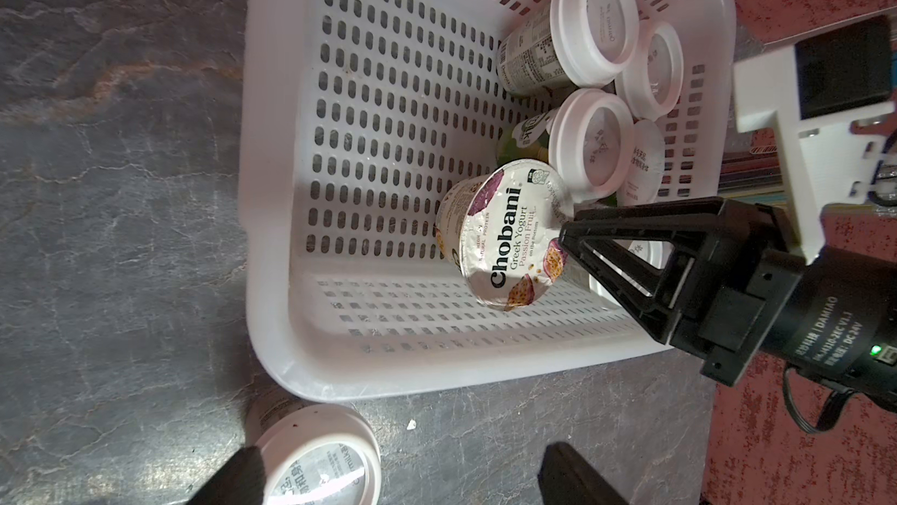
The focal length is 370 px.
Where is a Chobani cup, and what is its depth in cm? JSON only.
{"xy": [503, 217], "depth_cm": 23.8}
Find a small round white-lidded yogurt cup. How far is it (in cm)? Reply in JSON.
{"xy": [317, 444], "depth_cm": 17.1}
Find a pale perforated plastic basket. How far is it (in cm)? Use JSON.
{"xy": [380, 110], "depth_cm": 25.0}
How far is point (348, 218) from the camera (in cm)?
24.6
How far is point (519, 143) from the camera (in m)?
0.278
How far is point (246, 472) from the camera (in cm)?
8.6
